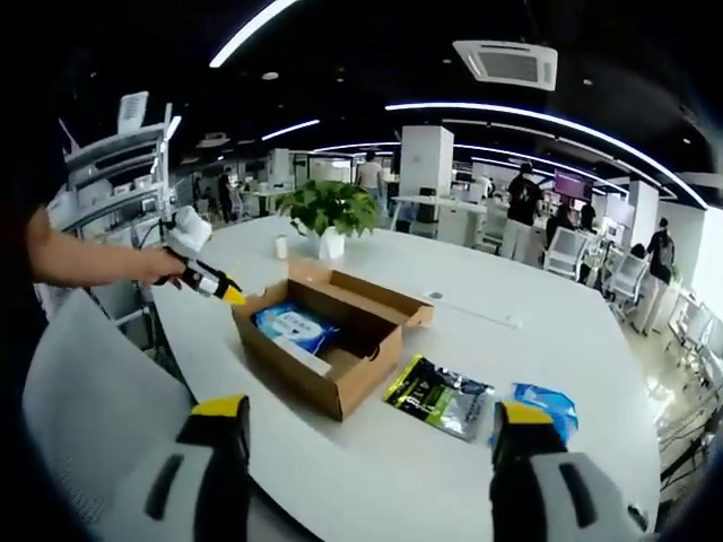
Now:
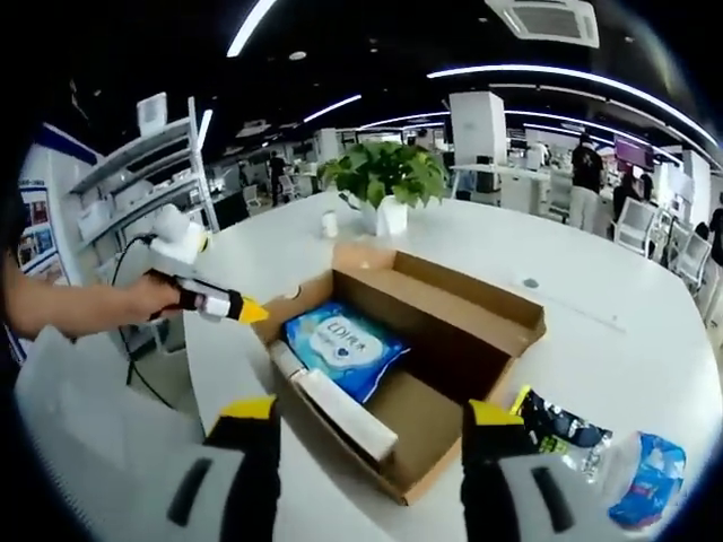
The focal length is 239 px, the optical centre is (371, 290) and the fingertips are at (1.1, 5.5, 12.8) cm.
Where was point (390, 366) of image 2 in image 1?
[326, 338]
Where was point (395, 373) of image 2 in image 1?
[331, 347]
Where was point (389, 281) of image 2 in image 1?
[327, 288]
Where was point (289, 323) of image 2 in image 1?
[258, 314]
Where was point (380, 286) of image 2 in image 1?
[320, 289]
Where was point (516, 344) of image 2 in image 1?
[404, 320]
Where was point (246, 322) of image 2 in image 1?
[228, 302]
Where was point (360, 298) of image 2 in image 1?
[306, 300]
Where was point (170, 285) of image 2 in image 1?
[179, 259]
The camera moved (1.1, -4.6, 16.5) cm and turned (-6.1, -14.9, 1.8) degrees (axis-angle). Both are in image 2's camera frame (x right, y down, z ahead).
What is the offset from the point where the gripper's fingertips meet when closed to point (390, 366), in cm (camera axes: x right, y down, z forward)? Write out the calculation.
In image 1: (326, 338)
Lens distortion: small
Corrected for the turn = (326, 338) rotated by (6.1, 14.9, -1.8) degrees = (390, 312)
Disparity in y = 312 − 366 = -54 px
Pixels from centre = 312 − 290 = 22 px
Depth = (focal length × move down − pixels from centre × move ahead) / disparity = (239 × (-4.6) − 22 × 16.5) / (-54) = (-1099.4 − 363) / (-54) = -1462.4 / (-54) = 27.1 cm
Right of the camera ≈ 2.2 cm
Down from the camera ≈ 8.9 cm
Offset = (right, down, depth) − fingertips = (2.2, 8.9, 27.1) − (1.1, 5.5, 12.8) = (1.1, 3.4, 14.3) cm
If I closed now, would that point be between the fingertips? no
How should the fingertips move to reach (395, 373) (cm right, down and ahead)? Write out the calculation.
In image 1: (331, 347)
Lens distortion: small
Corrected for the turn = (331, 347) rotated by (6.1, 14.9, -1.8) degrees = (395, 320)
Disparity in y = 320 − 373 = -53 px
Pixels from centre = 320 − 290 = 30 px
Depth = (focal length × move down − pixels from centre × move ahead) / disparity = (239 × (-4.6) − 30 × 16.5) / (-53) = (-1099.4 − 495) / (-53) = -1594.4 / (-53) = 30.1 cm
Right of the camera ≈ 3.2 cm
Down from the camera ≈ 10.9 cm
Offset = (right, down, depth) − fingertips = (3.2, 10.9, 30.1) − (1.1, 5.5, 12.8) = (2.1, 5.4, 17.3) cm
If I closed now, would that point be between the fingertips? no
